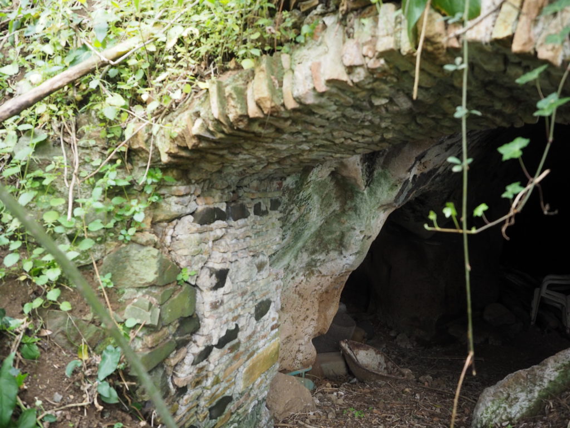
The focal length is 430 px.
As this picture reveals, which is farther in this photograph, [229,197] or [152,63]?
[229,197]

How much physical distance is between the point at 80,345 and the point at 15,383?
341mm

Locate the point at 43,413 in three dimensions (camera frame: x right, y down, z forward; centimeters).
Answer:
(-96, 80, 172)

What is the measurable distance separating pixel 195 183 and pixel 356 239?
5.84ft

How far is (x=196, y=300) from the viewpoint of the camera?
7.73 ft

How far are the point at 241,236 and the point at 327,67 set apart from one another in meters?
1.32

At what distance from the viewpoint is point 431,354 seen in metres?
5.27

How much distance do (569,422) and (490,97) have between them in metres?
2.03

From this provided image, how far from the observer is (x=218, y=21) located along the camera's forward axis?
191cm

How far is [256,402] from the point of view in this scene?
3.03m

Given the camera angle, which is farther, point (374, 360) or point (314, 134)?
point (374, 360)

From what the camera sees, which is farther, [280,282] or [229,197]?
[280,282]

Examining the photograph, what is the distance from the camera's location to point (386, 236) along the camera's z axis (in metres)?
5.83

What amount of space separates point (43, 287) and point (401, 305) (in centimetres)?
475

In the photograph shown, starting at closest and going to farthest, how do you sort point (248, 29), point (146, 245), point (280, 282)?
point (248, 29) → point (146, 245) → point (280, 282)

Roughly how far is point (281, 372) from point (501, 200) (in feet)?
11.5

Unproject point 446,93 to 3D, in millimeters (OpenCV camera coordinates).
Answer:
(576, -431, 1540)

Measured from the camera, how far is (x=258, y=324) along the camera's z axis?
2854 millimetres

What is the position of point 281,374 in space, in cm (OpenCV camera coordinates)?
(-3, 140, 375)

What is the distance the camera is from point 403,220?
521 cm

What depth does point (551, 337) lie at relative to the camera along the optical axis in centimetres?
532

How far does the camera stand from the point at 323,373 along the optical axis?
461cm

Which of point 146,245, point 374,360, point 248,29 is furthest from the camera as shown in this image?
point 374,360
